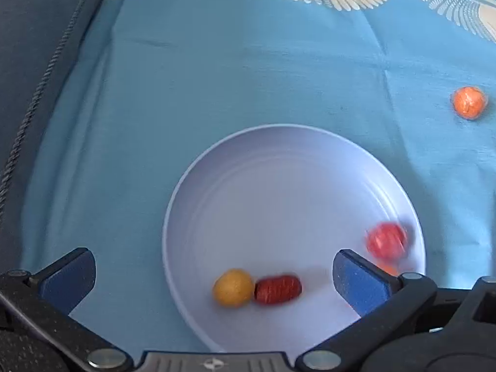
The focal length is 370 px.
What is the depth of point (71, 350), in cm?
6.1
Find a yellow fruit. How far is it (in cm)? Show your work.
Position in the image: (233, 289)
Endpoints: (216, 300), (251, 277)
Size in the image = √((251 - 216)² + (300 - 277)²) = 42 px
Actual size ≈ 2.7 cm
Depth = focal length · actual size / size in the image = 370 · 2.7 / 42 = 23.8 cm
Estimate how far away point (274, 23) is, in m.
0.398
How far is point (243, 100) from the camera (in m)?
0.332
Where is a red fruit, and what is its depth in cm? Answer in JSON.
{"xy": [280, 289], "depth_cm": 22.6}
